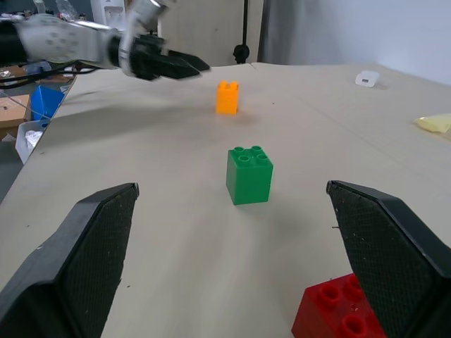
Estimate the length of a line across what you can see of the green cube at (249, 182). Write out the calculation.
Actual size ≈ 4.8 cm
Opposite edges: (249, 148), (249, 203)
Apparent size = 203 − 148 = 55 px
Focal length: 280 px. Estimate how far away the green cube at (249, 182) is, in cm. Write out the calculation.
Distance = focal length × actual size ÷ apparent size = 280 × 4.8 ÷ 55 = 24.4 cm
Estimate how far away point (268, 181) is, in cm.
23.4
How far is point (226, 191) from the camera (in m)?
0.256
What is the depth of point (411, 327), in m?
0.062
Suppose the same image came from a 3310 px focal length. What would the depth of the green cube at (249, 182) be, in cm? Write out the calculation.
Distance = focal length × actual size ÷ apparent size = 3310 × 4.8 ÷ 55 = 288.9 cm
